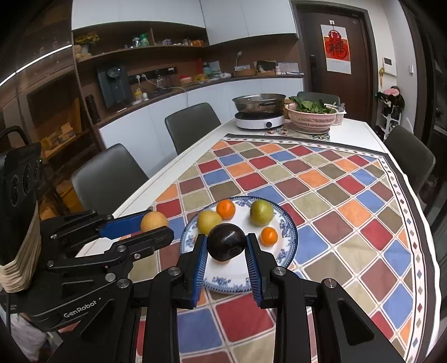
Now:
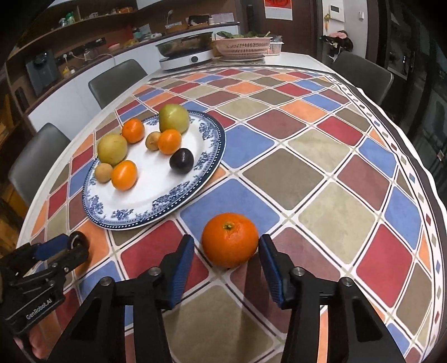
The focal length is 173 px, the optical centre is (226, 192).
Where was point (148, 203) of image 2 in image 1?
[242, 278]
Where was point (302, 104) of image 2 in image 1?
[355, 204]
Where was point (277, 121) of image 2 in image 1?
[334, 224]
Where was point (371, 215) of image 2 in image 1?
[373, 304]
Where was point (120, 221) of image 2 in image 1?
[220, 286]
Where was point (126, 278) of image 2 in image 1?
[218, 321]
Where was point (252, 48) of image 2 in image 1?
[320, 123]
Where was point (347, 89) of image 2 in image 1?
[395, 178]
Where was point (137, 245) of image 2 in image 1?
[230, 303]
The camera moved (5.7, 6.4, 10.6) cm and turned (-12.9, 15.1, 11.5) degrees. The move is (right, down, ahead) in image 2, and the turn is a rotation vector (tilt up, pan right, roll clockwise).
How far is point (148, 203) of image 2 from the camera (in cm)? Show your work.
In image 1: (242, 278)
Lens distortion: too large to triangulate
Estimated depth ≈ 16.1 cm
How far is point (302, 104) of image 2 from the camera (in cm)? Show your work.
In image 1: (355, 204)
Lens distortion: too large to triangulate
Estimated depth ≈ 26.7 cm
